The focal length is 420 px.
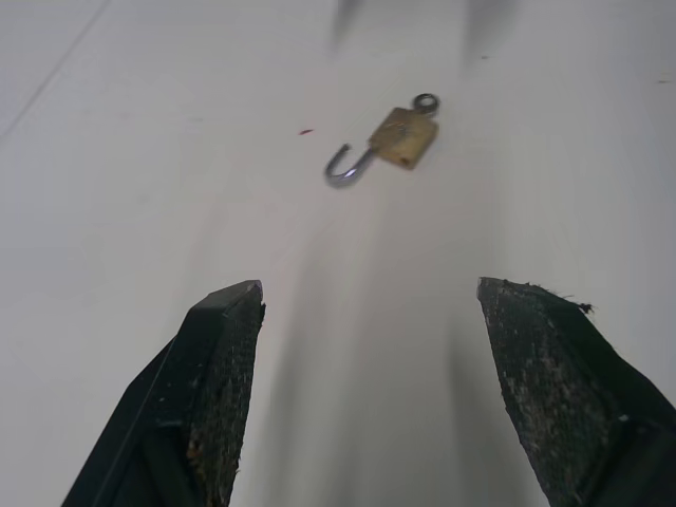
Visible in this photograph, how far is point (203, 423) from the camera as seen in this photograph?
0.208ft

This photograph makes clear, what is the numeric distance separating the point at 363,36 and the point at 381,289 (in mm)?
145

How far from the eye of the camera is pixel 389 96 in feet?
0.651

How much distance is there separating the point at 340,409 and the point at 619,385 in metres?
0.095

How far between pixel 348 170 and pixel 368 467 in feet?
0.390

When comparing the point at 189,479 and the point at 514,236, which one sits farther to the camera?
the point at 514,236

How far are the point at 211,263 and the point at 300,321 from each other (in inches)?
1.99

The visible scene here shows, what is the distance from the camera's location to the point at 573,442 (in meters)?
0.066

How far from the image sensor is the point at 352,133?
7.65 inches

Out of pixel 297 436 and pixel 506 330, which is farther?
pixel 297 436

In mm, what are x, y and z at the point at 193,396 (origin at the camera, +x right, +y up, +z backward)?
(-22, -21, -62)

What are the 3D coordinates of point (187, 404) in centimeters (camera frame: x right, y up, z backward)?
(-2.2, -2.2, -6.1)

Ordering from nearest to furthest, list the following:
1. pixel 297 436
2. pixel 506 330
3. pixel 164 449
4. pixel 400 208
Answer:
pixel 164 449
pixel 506 330
pixel 297 436
pixel 400 208

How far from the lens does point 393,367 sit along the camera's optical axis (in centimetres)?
14.2

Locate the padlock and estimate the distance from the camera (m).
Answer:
(402, 137), 0.182 m

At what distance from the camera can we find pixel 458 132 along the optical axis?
18.0 centimetres

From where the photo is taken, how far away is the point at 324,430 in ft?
0.452

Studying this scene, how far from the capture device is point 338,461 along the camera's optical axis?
0.433ft
